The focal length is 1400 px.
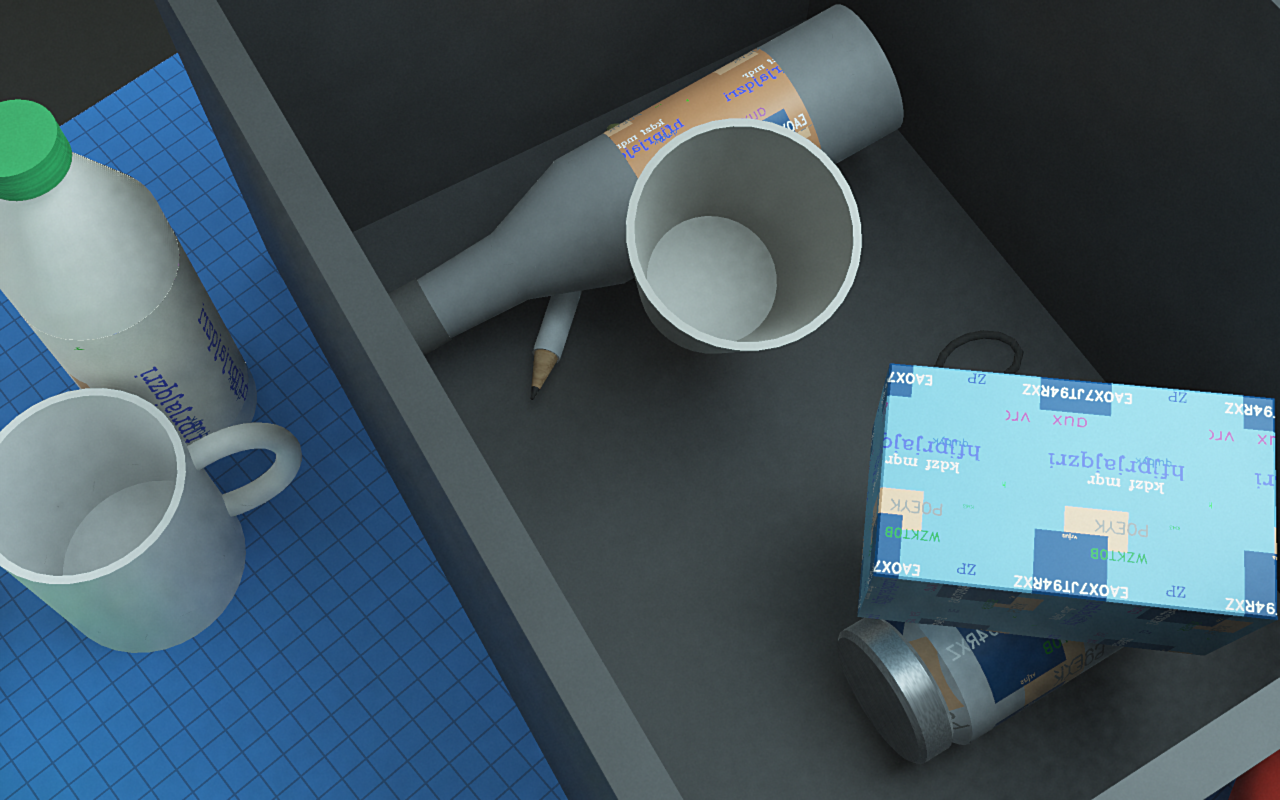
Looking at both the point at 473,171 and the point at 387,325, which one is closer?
the point at 387,325

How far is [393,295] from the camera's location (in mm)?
586

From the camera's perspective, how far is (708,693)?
54.9 centimetres

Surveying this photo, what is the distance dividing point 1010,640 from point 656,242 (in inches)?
8.18

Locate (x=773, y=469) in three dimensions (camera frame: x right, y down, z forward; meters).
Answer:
(0.056, 0.029, 0.592)

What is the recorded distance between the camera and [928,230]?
644 millimetres

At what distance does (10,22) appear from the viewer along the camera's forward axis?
1.635 m

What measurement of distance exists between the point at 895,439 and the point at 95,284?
27.2cm

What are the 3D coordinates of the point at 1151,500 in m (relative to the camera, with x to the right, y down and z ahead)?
(0.159, 0.031, 0.435)

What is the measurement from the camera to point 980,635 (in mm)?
498

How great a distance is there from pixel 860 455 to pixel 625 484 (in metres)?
0.100

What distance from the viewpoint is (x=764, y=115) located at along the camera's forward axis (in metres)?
0.577

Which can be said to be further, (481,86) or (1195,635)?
(481,86)

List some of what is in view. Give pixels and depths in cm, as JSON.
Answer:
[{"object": "box", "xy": [1070, 510], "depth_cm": 43.6}, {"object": "bottle", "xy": [597, 180], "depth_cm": 57.3}]

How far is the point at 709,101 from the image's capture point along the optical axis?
0.580 metres

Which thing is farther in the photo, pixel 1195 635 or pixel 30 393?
pixel 30 393

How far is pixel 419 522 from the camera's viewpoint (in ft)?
1.827

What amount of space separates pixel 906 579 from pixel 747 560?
5.71 inches
